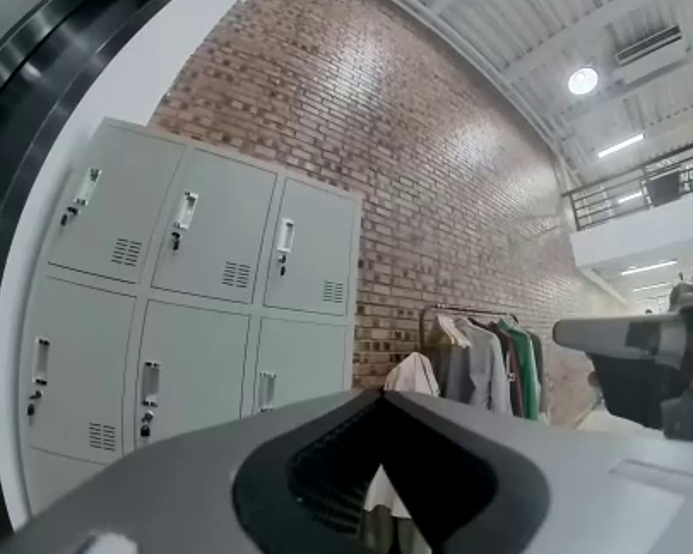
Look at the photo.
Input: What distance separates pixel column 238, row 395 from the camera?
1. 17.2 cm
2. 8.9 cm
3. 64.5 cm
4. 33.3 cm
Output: 3
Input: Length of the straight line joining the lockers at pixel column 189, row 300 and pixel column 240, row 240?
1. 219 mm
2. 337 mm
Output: 1
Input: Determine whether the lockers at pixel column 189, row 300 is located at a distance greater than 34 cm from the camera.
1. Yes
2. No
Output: 1
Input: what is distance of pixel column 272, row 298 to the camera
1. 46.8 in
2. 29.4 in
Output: 2
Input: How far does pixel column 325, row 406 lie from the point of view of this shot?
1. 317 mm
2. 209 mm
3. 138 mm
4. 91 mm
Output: 4
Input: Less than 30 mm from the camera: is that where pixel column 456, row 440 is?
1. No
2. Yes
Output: 1
